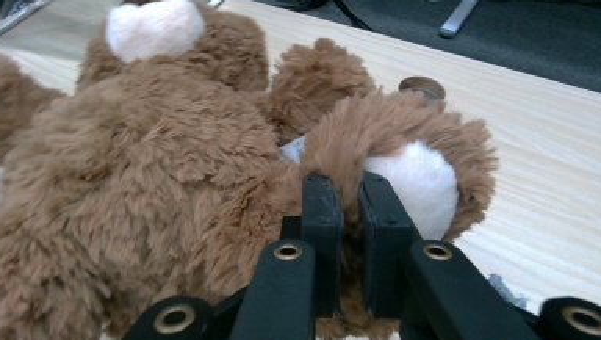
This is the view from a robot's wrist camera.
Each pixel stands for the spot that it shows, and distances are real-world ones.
Q1. dist pixel (406, 8) to pixel (587, 85)?
A1. Looks like 88 cm.

Q2. between pixel (468, 116) and pixel (406, 8) which is further from camera
A2. It would be pixel (406, 8).

Q3. Of the two, pixel (587, 85) and pixel (471, 75), which one is farther back?
A3. Pixel (587, 85) is the farther one.

